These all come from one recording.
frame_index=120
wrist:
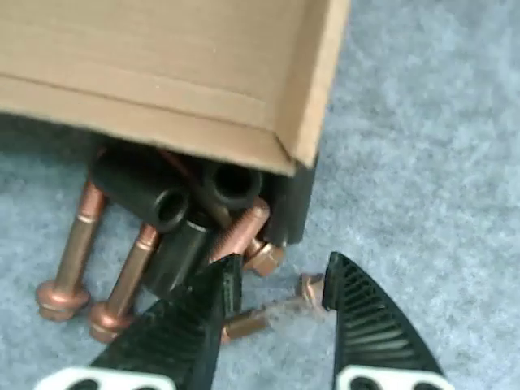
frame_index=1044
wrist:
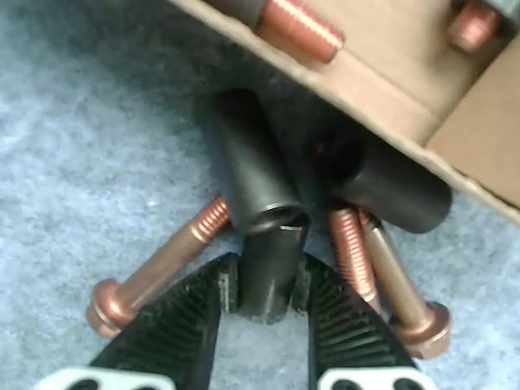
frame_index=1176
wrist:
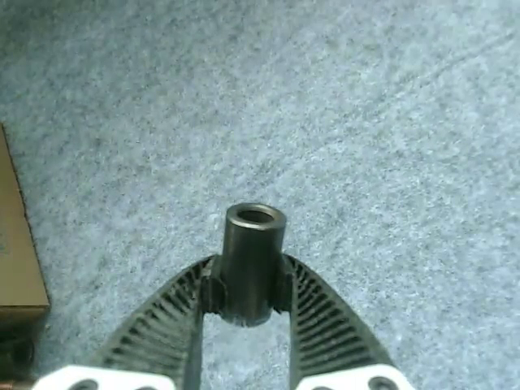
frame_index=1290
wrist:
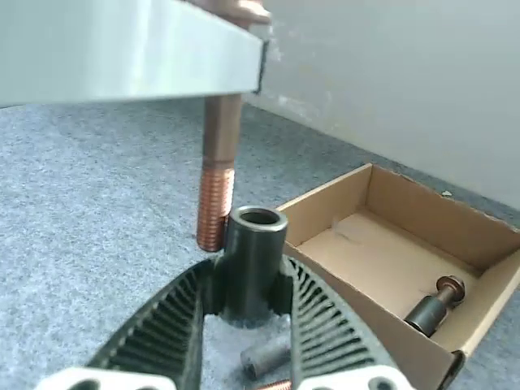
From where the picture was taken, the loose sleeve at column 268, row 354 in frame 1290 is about 22.3 cm away.
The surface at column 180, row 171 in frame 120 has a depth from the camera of 13.0 cm.
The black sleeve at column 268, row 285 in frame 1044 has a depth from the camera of 10.3 cm.
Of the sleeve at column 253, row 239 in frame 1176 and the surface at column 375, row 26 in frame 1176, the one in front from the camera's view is the sleeve at column 253, row 239 in frame 1176.
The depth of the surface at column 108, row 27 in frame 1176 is 27.2 cm.
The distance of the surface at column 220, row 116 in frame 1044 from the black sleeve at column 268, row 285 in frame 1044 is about 4.8 cm.
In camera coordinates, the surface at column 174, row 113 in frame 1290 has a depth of 57.5 cm.
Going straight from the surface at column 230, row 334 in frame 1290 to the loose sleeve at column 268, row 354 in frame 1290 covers 3.1 cm.
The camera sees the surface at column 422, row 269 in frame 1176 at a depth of 17.9 cm.
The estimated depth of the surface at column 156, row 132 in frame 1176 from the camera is 23.7 cm.
